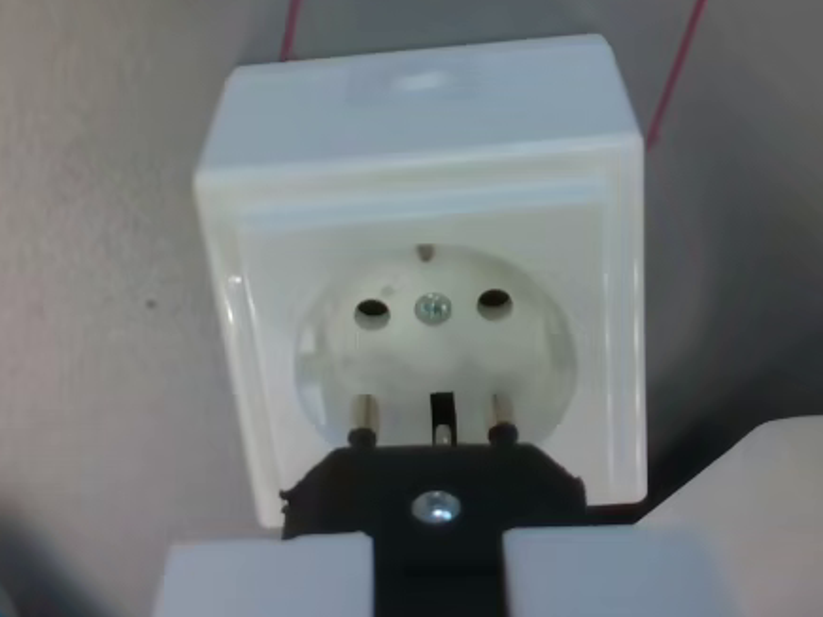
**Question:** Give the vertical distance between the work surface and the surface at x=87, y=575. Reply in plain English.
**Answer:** Its height is 0.0 cm.

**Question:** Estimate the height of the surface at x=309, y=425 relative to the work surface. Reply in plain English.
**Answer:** Its height is 5.1 cm.

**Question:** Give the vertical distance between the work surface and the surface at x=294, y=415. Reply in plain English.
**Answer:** It's 5.1 cm up.

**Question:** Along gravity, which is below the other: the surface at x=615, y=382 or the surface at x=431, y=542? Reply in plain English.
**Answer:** The surface at x=615, y=382 is lower.

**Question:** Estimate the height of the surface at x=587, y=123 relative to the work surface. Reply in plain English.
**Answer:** Its height is 4.2 cm.

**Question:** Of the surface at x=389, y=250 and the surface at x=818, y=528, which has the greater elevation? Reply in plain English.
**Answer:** It's the surface at x=389, y=250.

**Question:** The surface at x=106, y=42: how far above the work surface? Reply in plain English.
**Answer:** It's 0.0 cm up.

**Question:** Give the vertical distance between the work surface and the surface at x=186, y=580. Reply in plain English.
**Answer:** It's 10.8 cm up.

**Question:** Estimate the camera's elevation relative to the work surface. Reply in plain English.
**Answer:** The camera is at 19.0 cm.

